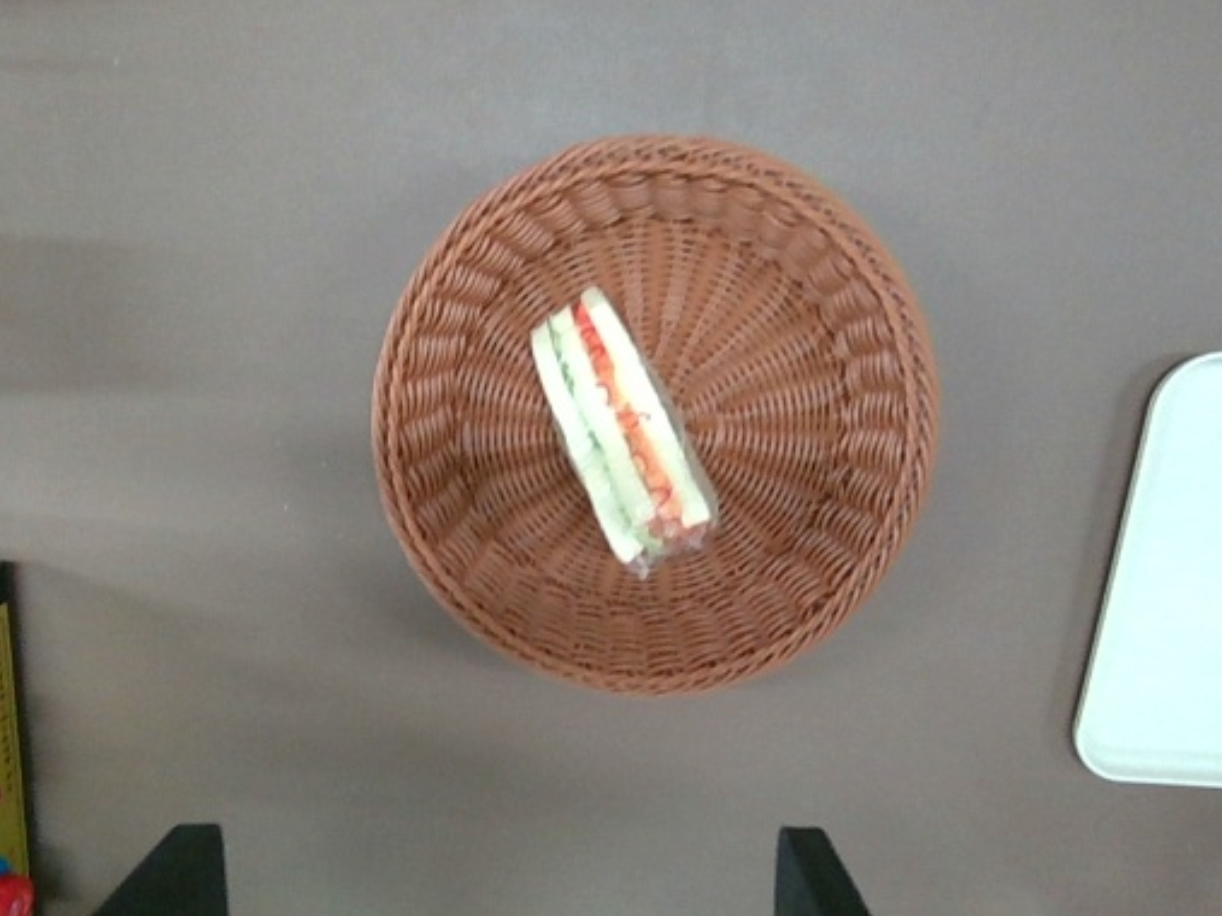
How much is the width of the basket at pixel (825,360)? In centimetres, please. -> 29.0 centimetres.
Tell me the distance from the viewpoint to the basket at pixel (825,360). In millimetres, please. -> 515 millimetres.
